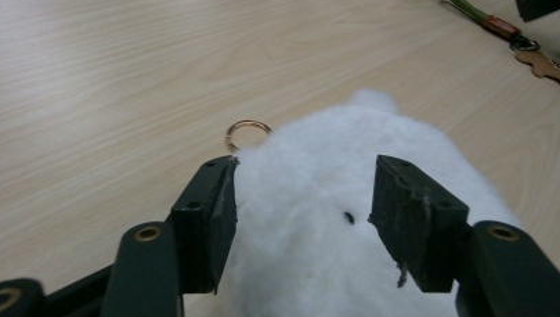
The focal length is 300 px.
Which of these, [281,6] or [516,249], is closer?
[516,249]

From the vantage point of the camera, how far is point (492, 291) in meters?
0.051

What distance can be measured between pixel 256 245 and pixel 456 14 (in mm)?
382

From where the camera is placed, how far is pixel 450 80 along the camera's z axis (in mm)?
261

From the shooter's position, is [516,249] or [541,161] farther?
[541,161]

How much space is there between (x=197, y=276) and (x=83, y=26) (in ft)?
0.790

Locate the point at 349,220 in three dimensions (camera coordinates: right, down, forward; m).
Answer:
(0.034, 0.031, 0.150)

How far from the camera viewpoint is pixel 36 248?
0.126m

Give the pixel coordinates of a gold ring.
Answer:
[248,134]

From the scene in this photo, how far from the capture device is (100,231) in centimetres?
13.4

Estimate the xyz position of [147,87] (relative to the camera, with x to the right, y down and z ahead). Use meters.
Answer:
(-0.087, -0.046, 0.197)

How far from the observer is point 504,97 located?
25.9 centimetres

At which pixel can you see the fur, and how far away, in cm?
(318, 233), 14.2 cm

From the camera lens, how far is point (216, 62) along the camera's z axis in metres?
0.225

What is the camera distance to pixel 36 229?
0.429ft

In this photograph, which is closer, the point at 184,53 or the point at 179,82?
the point at 179,82

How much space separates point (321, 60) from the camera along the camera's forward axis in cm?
24.8

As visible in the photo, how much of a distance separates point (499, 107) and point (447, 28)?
0.416 ft

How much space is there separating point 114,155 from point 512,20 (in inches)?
18.58
